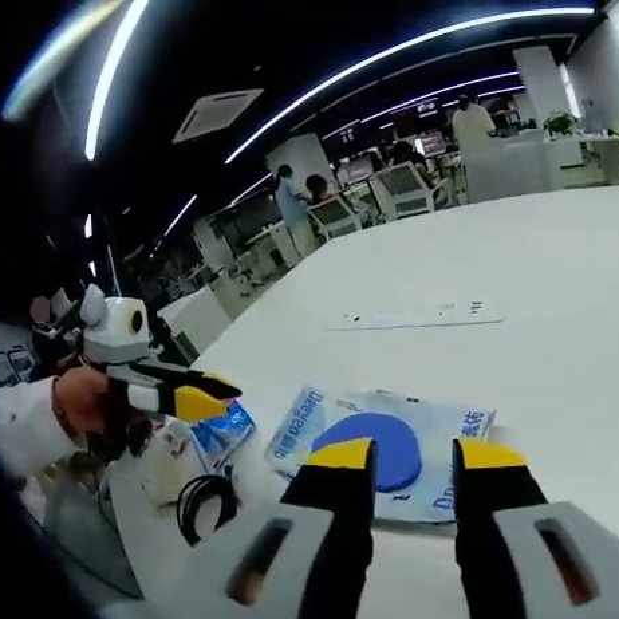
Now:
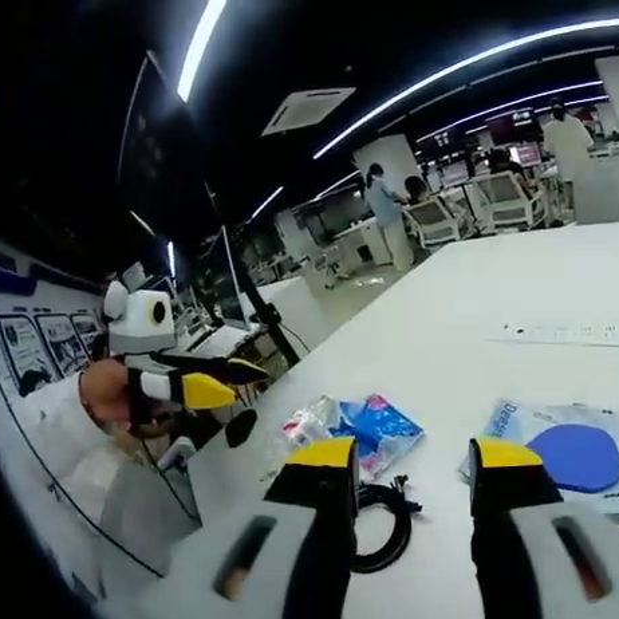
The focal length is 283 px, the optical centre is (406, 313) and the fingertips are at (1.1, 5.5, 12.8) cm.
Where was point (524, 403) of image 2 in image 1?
[329, 391]
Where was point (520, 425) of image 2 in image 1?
[325, 414]
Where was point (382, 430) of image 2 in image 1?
[225, 425]
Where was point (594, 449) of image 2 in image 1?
[390, 443]
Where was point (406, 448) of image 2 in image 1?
[238, 440]
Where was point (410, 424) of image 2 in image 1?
[246, 417]
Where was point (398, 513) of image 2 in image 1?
[226, 503]
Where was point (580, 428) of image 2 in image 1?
[380, 418]
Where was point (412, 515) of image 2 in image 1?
[237, 504]
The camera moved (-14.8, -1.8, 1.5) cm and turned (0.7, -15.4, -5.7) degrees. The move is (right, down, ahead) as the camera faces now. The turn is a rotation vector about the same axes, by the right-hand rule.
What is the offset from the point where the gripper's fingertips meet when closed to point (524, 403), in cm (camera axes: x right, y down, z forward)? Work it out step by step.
Same point in image 1: (329, 391)
Lens distortion: too large to triangulate
Estimated depth ≈ 29.7 cm
Right of the camera ≈ 13.7 cm
Down from the camera ≈ 10.6 cm
Offset = (right, down, depth) − fingertips = (13.7, 10.6, 29.7) − (1.1, 5.5, 12.8) = (12.6, 5.1, 16.9) cm
Between the fingers? no
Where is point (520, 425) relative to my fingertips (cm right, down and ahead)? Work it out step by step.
Same point in image 1: (325, 414)
Lens distortion: too large to triangulate
Estimated depth ≈ 27.8 cm
Right of the camera ≈ 12.6 cm
Down from the camera ≈ 12.5 cm
Offset = (right, down, depth) − fingertips = (12.6, 12.5, 27.8) − (1.1, 5.5, 12.8) = (11.5, 7.0, 15.0) cm
Between the fingers? no
